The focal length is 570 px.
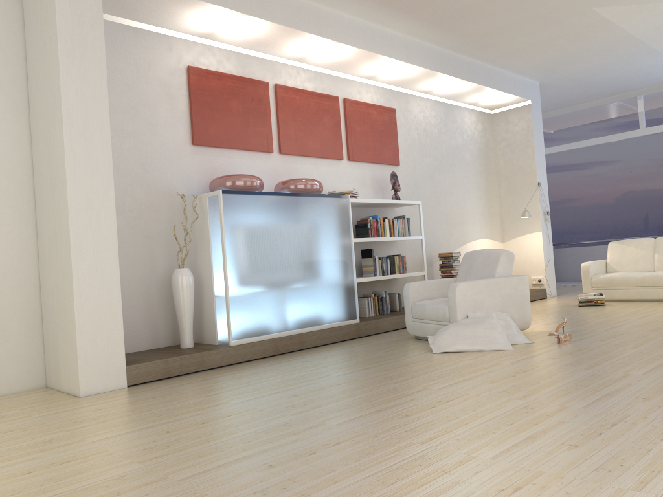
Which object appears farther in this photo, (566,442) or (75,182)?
(75,182)

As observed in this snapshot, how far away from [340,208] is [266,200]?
3.29ft

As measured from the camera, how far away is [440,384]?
373 centimetres

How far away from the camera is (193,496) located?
7.10 ft

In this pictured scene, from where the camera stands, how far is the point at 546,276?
30.6ft

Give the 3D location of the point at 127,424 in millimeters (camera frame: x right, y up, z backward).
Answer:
(-1163, -1007, -3278)

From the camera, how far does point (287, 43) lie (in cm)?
620

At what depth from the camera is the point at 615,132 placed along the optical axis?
1532cm

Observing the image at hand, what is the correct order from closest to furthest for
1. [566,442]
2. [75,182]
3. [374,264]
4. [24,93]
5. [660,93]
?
[566,442]
[75,182]
[24,93]
[374,264]
[660,93]

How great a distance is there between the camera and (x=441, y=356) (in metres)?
4.74

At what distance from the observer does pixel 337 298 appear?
6043 millimetres

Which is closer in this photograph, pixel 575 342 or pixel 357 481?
pixel 357 481

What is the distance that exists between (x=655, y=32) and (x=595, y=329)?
14.9ft

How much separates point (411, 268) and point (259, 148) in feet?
9.63

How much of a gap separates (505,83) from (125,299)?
653cm

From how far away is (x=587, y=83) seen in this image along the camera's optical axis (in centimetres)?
989

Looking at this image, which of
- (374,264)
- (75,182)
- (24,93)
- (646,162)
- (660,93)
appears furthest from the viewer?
(646,162)

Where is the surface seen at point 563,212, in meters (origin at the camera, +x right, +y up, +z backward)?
(6.23, 0.96, -15.42)

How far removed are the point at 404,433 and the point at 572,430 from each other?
761 millimetres

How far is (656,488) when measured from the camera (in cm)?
194

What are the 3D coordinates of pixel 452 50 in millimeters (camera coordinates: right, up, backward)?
(1633, 2683, -7764)

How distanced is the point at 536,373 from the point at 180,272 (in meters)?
3.08

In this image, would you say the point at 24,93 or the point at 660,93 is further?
the point at 660,93
